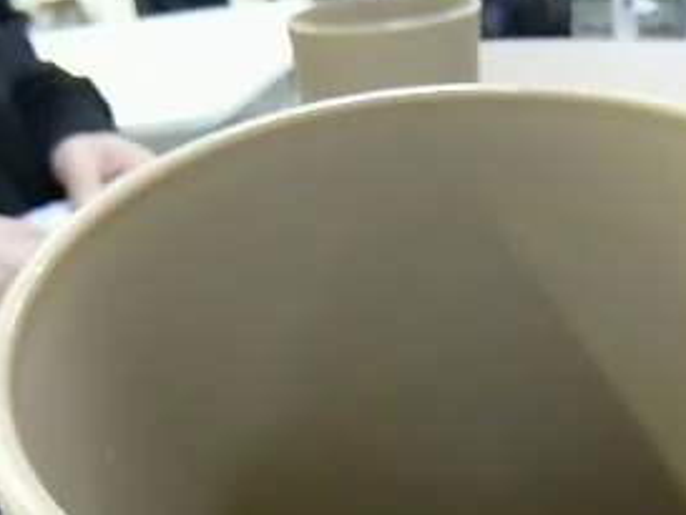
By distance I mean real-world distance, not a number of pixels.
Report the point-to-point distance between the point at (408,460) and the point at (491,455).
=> 12 millimetres.
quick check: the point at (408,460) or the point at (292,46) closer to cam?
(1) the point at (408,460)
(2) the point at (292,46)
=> (1) the point at (408,460)
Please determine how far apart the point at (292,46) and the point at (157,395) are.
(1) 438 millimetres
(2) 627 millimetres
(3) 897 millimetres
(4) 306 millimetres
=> (4) 306 millimetres
